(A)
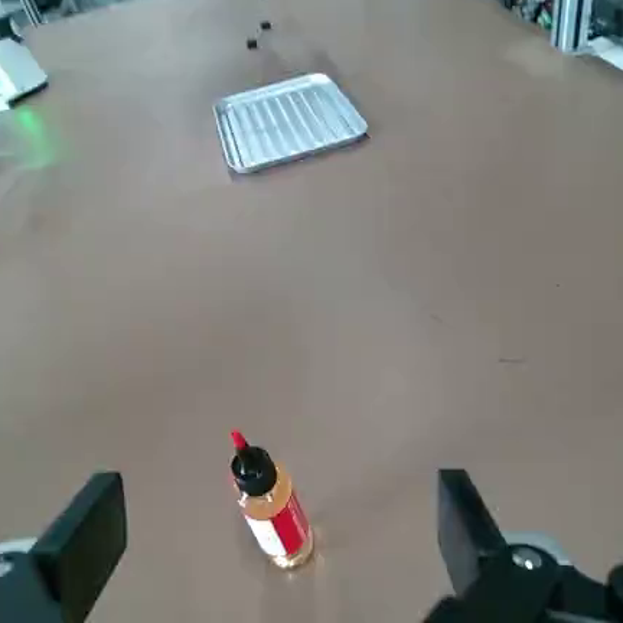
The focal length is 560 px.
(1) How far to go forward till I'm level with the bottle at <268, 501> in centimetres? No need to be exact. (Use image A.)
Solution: Approx. 14 centimeters
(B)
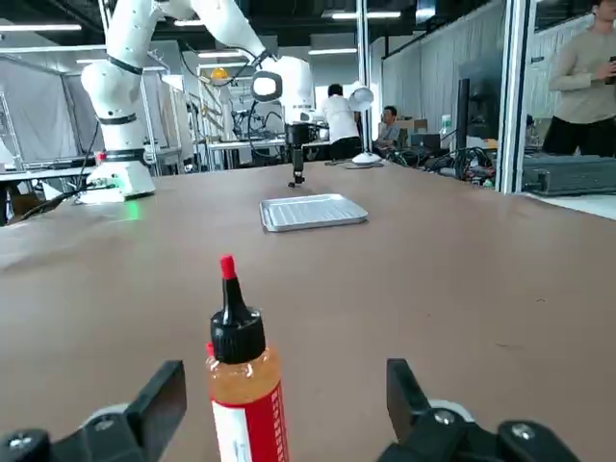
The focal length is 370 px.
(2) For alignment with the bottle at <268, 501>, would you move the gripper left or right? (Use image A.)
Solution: Left
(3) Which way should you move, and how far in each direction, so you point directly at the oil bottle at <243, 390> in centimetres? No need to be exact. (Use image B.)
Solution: Left by 2 centimeters, down by 1 centimeter
